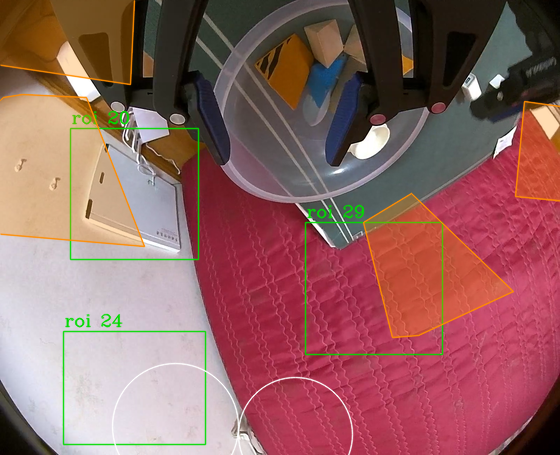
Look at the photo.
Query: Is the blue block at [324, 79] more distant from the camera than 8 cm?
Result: Yes.
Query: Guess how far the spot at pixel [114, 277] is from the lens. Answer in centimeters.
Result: Looks like 44.8 cm.
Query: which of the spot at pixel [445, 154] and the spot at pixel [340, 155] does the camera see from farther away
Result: The spot at pixel [445, 154] is the more distant one.
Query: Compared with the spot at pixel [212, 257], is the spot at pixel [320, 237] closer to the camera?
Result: Yes.
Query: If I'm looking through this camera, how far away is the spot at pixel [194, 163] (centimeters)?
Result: It's about 95.8 cm away.
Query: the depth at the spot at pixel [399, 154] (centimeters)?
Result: 23.0 cm, roughly.
